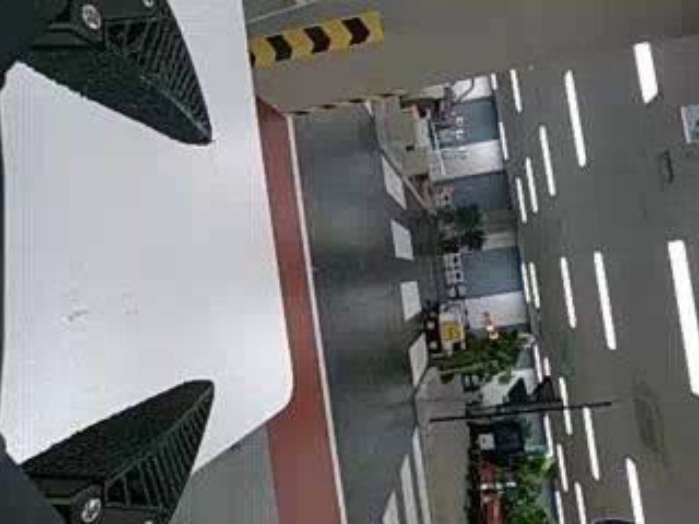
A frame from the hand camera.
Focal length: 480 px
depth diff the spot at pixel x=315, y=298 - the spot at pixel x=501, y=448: -647cm
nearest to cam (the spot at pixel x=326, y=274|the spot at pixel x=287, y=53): The spot at pixel x=287, y=53
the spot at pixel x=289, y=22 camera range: 225cm
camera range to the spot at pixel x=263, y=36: 229cm
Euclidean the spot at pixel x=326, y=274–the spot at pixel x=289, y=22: 188cm
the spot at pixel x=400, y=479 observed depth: 493cm
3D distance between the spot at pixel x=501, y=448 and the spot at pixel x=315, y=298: 824cm
